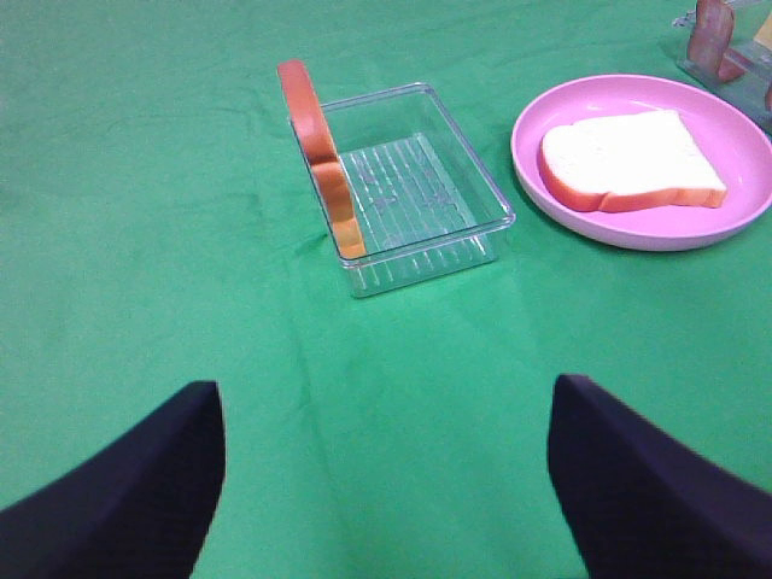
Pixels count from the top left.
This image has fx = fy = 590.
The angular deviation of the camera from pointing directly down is 38°.
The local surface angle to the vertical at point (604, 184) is 87°.
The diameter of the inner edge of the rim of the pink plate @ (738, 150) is 20 centimeters.
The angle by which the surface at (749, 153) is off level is 57°.
